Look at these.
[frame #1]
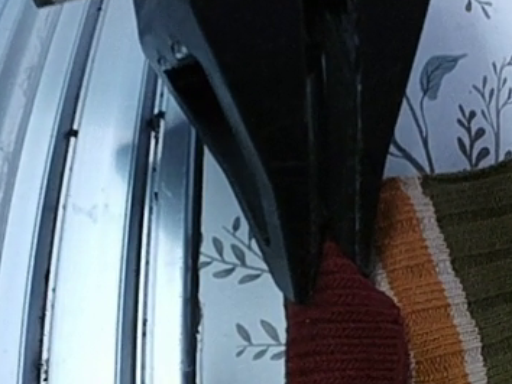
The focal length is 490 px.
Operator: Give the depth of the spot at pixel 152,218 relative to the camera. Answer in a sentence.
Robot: The depth at the spot at pixel 152,218 is 144 millimetres.
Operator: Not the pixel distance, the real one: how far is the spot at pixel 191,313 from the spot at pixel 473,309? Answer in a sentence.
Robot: As the crow flies, the spot at pixel 191,313 to the spot at pixel 473,309 is 76 millimetres.
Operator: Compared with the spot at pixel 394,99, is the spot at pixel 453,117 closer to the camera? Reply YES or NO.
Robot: NO
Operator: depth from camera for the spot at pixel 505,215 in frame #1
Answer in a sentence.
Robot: Along the camera's viewing axis, the spot at pixel 505,215 in frame #1 is 127 millimetres out.
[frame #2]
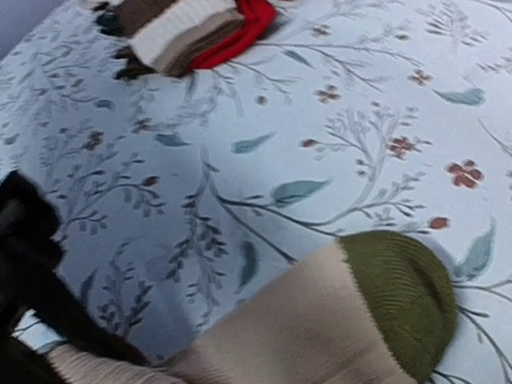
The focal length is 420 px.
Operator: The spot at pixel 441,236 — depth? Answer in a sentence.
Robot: Relative to the camera, the spot at pixel 441,236 sits at a depth of 170 millimetres.
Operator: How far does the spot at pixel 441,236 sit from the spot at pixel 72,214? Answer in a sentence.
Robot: The distance of the spot at pixel 72,214 from the spot at pixel 441,236 is about 230 millimetres.
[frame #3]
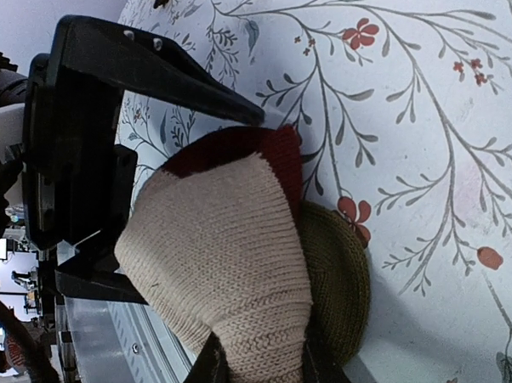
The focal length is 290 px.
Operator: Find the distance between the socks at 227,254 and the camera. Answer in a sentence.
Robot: Relative to the camera, the socks at 227,254 sit at a depth of 80 millimetres.
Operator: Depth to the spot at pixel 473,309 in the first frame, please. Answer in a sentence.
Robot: The camera sees the spot at pixel 473,309 in the first frame at a depth of 118 millimetres.
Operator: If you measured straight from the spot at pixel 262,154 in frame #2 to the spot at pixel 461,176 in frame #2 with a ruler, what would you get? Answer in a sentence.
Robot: As the crow flies, the spot at pixel 262,154 in frame #2 to the spot at pixel 461,176 in frame #2 is 107 millimetres.
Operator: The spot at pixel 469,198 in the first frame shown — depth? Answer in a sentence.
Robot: The distance between the lens and the spot at pixel 469,198 in the first frame shown is 131 millimetres.
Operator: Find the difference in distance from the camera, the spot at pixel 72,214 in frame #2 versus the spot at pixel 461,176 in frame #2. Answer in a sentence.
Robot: Depth-wise, the spot at pixel 72,214 in frame #2 exceeds the spot at pixel 461,176 in frame #2 by 88 millimetres.
